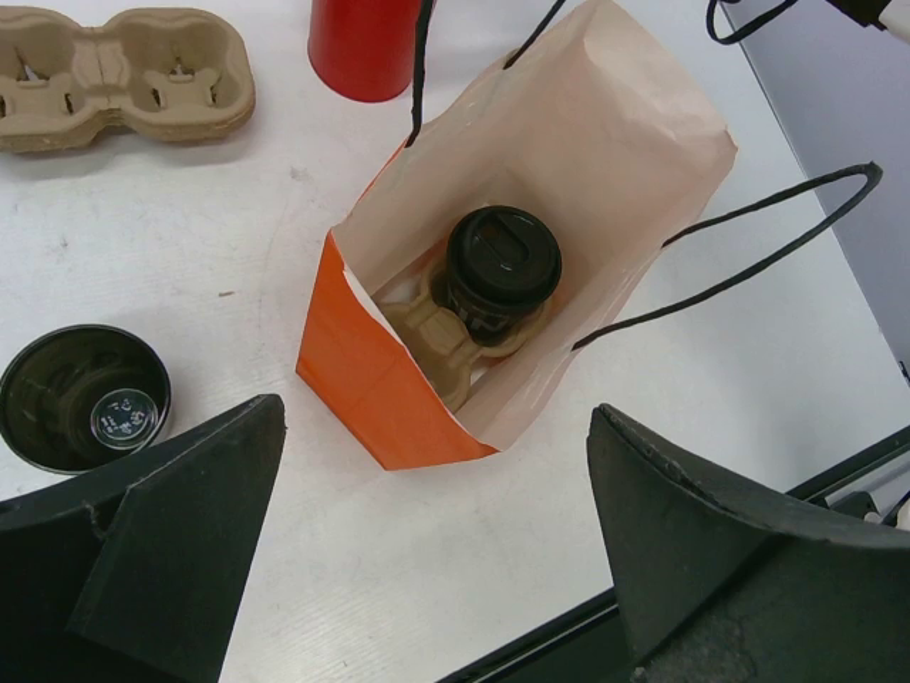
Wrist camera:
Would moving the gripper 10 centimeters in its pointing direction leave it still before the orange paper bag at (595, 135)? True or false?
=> True.
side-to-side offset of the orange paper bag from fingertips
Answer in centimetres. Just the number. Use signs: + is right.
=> +9.1
